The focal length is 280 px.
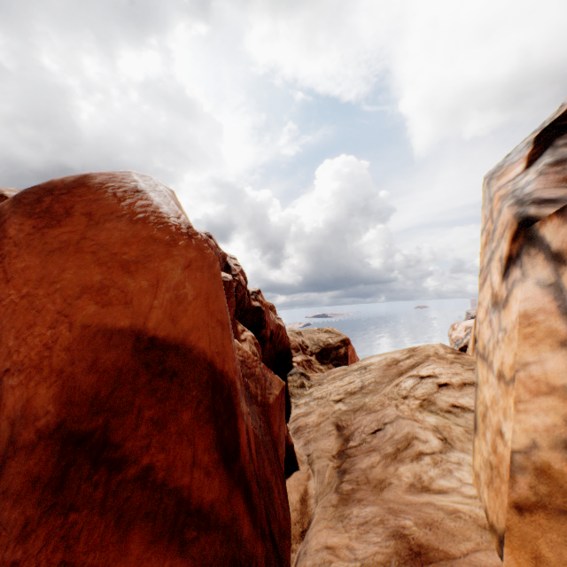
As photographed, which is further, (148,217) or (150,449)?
(148,217)

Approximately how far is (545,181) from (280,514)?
26.2 ft

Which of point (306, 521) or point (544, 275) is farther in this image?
point (306, 521)

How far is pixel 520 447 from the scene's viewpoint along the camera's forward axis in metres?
4.12

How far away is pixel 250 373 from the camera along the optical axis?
2.87 meters

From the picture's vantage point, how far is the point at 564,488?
11.4ft

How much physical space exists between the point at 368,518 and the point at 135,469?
23.1 feet

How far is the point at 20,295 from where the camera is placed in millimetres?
1717

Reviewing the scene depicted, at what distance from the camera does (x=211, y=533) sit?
1.33 m

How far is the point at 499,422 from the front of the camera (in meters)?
5.36

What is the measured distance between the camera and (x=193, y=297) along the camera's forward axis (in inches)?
72.3

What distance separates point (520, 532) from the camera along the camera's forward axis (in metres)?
3.78

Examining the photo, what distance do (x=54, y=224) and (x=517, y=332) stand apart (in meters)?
6.33

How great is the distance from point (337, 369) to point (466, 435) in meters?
12.5

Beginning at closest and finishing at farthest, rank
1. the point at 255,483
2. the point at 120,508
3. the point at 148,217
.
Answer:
the point at 120,508
the point at 255,483
the point at 148,217

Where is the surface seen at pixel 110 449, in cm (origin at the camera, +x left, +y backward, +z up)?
(78, -128, -75)

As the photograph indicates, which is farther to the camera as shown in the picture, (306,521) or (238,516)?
(306,521)

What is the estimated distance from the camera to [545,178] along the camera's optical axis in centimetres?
620

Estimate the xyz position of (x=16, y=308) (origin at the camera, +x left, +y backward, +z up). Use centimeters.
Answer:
(158, -168, -15)

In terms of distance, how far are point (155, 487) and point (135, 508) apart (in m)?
0.10

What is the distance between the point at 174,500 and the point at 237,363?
3.14 ft

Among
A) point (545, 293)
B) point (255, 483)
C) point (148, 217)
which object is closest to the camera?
point (255, 483)

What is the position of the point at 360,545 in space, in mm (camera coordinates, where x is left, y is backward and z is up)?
(-1532, -5668, -5234)
